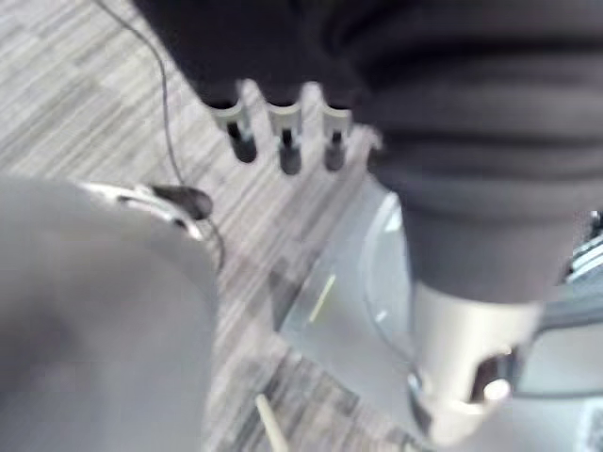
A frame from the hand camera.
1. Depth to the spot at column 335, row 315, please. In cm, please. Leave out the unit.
43.4
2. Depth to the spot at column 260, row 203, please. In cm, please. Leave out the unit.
61.3
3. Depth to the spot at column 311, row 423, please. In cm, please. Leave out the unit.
59.4
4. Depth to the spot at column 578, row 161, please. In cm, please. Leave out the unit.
5.0
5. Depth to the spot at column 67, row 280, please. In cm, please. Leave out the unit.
11.0
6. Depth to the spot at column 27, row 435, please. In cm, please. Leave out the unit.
8.6
